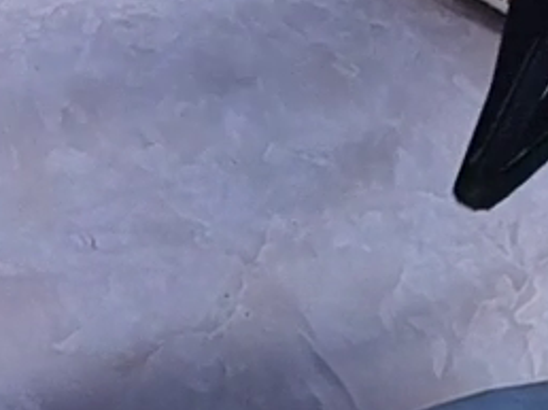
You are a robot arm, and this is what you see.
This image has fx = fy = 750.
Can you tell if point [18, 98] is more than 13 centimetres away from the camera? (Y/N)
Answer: Y.
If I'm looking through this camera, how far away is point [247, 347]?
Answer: 26.5 centimetres.
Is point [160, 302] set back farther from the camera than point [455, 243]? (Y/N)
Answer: N.
